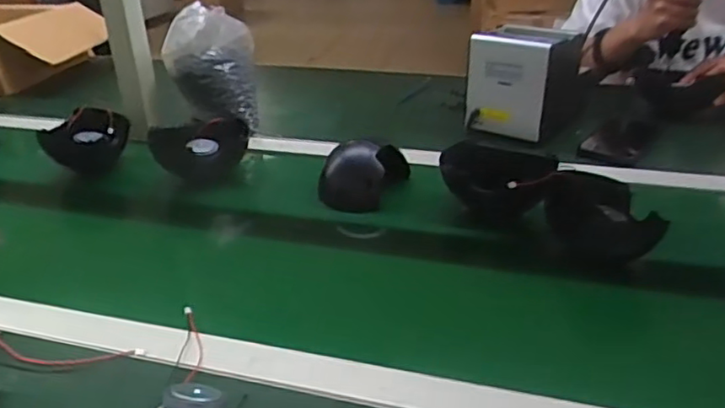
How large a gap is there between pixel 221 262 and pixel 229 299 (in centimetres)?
5.9

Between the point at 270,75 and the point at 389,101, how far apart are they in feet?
0.94

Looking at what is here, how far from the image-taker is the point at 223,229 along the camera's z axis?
3.031 ft

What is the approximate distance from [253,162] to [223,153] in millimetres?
154

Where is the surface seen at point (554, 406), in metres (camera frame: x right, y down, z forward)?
(0.143, 0.151, 0.465)

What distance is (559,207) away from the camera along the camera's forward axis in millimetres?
685

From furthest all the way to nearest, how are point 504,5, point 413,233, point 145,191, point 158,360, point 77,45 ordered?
point 504,5, point 77,45, point 145,191, point 413,233, point 158,360

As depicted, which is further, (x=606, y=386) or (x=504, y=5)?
(x=504, y=5)

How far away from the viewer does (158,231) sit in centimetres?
94.4

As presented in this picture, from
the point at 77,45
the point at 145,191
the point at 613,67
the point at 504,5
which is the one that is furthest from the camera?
the point at 504,5

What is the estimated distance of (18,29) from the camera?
115.9cm

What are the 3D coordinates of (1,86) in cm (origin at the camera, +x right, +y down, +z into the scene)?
(-69.0, -22.5, 119.1)

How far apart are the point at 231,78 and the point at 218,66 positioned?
0.091 feet

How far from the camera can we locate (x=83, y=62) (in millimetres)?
1253

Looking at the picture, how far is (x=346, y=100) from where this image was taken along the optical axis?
1.17 metres

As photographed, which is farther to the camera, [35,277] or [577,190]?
[35,277]

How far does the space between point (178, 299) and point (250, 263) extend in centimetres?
14.0

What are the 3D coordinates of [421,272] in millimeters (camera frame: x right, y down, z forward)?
(78, 90, 822)

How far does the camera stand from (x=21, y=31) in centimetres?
116.1

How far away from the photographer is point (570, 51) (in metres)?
0.92

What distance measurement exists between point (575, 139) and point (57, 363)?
0.72m

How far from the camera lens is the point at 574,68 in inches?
38.04

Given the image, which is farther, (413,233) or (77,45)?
(77,45)
